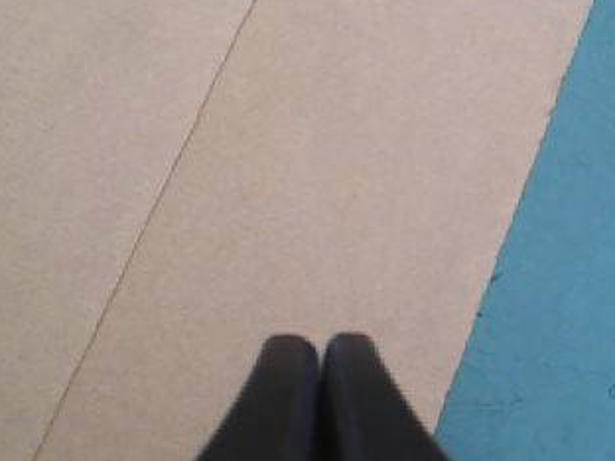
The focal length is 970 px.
i need the depth for pixel (x=259, y=64)
[A] 41.8 centimeters [B] 29.8 centimeters [C] 58.8 centimeters
Answer:
[B]
Find the distance between pixel (x=464, y=434) and the camera.
[A] 61.4 centimeters [B] 13.0 centimeters [C] 28.2 centimeters [D] 133.7 centimeters
Answer:
[C]
Compute the depth of pixel (x=472, y=227) in camera coordinates.
[A] 66.6 centimeters [B] 29.3 centimeters [C] 19.5 centimeters [D] 44.2 centimeters
Answer:
[B]
how far apart pixel (x=58, y=36) and pixel (x=259, y=64)
[A] 6.2 centimeters [B] 13.5 centimeters
Answer:
[A]
